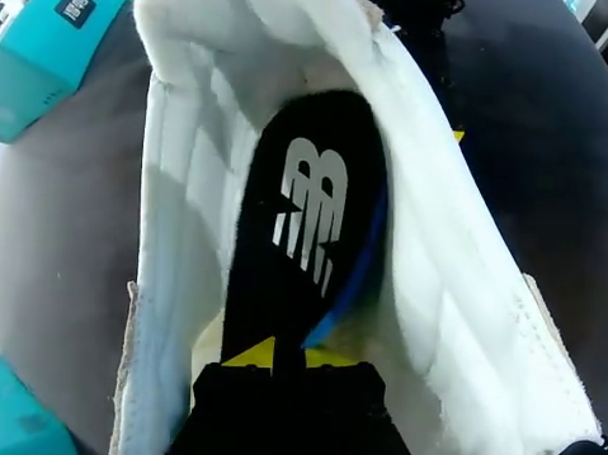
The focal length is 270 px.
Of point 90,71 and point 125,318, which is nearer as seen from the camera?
point 125,318

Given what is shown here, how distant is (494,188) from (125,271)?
0.24 metres

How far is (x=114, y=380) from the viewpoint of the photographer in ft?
0.48

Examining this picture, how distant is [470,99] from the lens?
130mm

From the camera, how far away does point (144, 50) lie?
0.18 meters

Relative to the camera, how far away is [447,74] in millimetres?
134

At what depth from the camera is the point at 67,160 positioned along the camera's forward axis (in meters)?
0.18

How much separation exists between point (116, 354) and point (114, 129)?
0.598 ft

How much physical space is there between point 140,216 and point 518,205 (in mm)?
238

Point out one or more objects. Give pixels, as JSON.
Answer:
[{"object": "black insole", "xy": [298, 217]}]

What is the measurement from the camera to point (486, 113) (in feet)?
0.42

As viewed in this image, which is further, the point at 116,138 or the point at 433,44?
the point at 116,138

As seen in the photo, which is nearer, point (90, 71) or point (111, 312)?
point (111, 312)

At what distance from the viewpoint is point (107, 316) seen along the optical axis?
0.504 ft

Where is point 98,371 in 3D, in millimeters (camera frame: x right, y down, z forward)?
(-171, 120, 150)

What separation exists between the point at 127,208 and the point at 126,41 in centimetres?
21.4

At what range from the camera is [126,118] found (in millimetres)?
173

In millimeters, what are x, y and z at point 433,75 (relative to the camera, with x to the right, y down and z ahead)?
(82, -96, 135)
